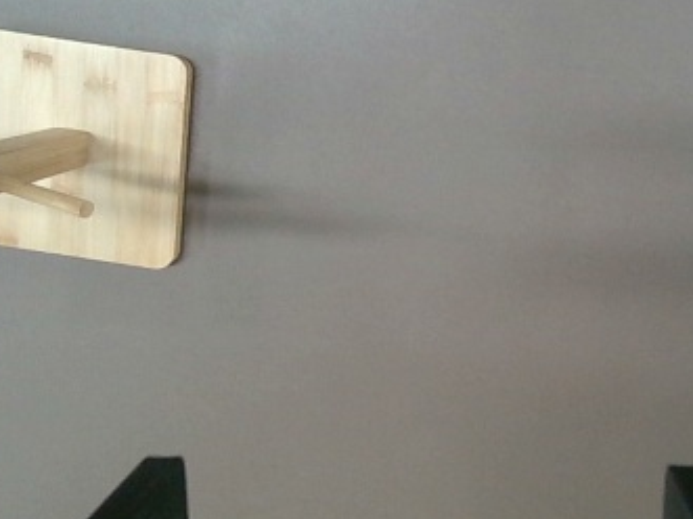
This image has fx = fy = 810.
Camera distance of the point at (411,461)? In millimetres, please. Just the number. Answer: 659
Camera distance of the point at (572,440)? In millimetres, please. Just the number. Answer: 629
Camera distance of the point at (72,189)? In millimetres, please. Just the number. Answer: 638
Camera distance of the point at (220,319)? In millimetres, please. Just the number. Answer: 655
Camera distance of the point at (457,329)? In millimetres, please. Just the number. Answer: 622
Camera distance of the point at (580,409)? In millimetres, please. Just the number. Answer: 621
